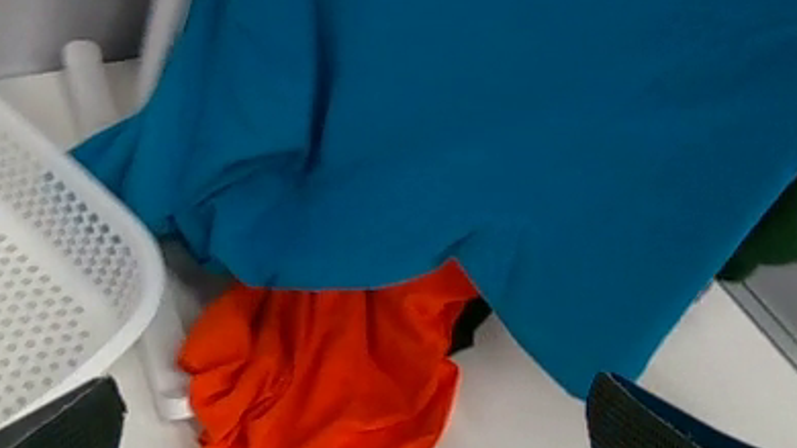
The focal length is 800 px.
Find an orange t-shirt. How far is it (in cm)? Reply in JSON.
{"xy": [311, 436], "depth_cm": 55.5}
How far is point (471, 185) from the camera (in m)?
0.420
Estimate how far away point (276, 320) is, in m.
0.577
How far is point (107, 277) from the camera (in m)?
0.562
